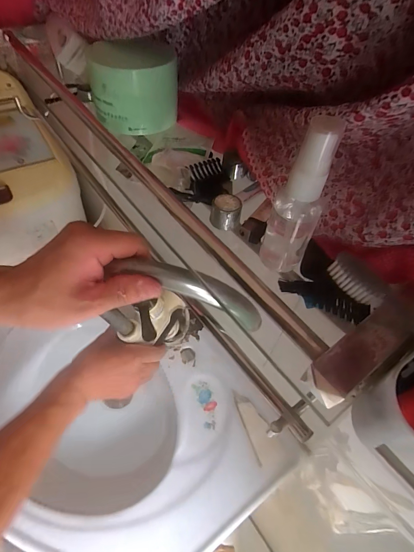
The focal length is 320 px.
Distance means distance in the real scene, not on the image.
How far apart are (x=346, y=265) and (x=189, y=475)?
45.2cm

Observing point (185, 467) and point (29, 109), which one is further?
point (29, 109)

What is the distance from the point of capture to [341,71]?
0.18 meters

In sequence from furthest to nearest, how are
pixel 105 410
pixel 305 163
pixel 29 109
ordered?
pixel 29 109 > pixel 105 410 > pixel 305 163

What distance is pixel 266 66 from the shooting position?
8.10 inches

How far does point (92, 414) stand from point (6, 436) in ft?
1.28

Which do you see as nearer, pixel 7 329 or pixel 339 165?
pixel 339 165

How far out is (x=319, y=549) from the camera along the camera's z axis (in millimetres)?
983

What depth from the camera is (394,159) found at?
0.610 ft

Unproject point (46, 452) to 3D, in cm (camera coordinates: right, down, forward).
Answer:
(-17.7, 19.5, 34.9)

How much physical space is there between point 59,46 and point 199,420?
570 mm

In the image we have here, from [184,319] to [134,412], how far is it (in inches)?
9.74

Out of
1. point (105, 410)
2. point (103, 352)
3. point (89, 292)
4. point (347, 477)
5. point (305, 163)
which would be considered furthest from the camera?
point (347, 477)

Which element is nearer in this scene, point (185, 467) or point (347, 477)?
point (185, 467)

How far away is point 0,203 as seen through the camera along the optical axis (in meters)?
0.69

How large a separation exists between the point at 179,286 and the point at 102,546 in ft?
1.32

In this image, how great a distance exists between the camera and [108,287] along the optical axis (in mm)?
246

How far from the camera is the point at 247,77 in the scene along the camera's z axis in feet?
0.74

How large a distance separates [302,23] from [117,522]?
572mm

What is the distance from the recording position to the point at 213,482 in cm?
47.1

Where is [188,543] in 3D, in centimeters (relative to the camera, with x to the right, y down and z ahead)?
(-2.5, 35.9, 42.5)

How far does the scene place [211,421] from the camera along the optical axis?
533 mm

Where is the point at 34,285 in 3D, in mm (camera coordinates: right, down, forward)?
(-130, 8, 238)
